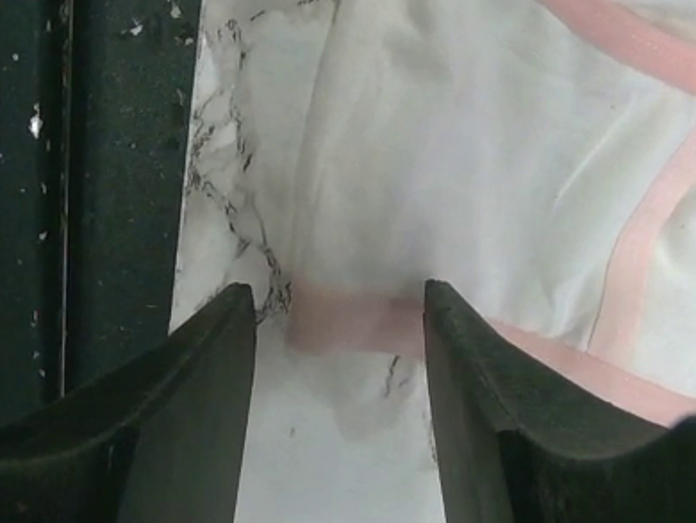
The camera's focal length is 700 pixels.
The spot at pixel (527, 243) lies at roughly sixteen centimetres from the camera.
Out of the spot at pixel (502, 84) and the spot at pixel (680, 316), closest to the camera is the spot at pixel (502, 84).
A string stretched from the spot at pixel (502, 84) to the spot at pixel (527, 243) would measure four centimetres.
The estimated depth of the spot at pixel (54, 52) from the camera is fourteen centimetres.
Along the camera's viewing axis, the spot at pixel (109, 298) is seventeen centimetres out.
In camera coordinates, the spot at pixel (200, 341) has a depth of eleven centimetres.
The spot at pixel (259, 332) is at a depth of seventeen centimetres.
